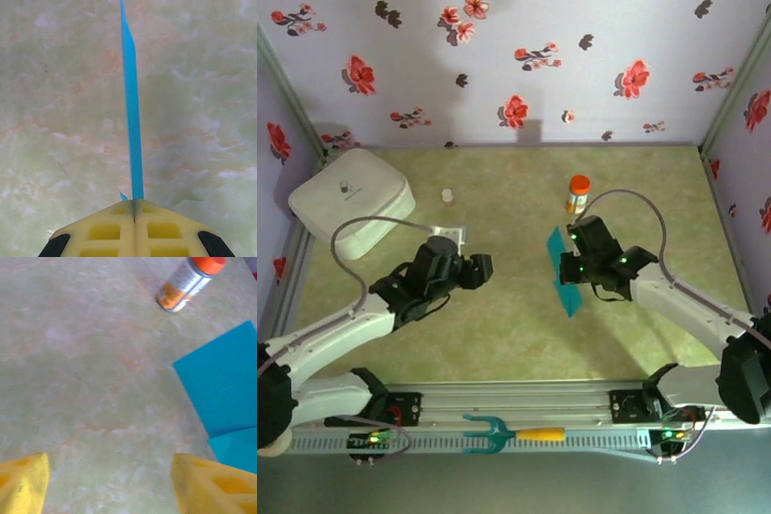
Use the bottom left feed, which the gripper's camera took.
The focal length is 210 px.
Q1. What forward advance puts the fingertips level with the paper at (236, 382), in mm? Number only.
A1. 145

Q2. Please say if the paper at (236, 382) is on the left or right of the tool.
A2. right

